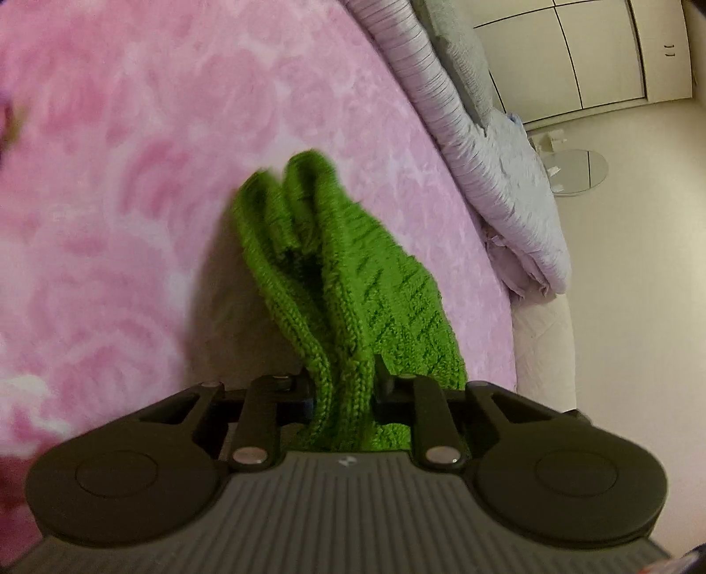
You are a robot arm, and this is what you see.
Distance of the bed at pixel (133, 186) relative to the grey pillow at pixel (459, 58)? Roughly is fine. It comes to 728 mm.
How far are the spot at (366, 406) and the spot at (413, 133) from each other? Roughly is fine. ~603 mm
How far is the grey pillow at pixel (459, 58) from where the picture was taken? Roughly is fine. I'd say 577 mm.
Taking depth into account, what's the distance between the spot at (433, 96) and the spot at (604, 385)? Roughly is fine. Straight line: 1358 mm.
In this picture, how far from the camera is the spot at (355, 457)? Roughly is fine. Roughly 62 mm from the viewpoint.
